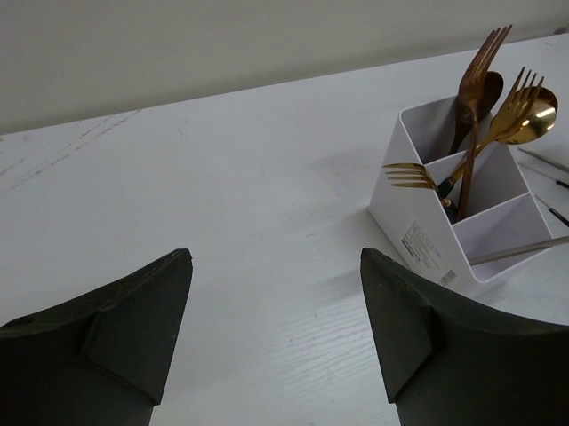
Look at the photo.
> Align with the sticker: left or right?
Right.
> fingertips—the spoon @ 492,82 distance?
10.7 inches.
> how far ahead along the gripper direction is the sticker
3.3 inches.
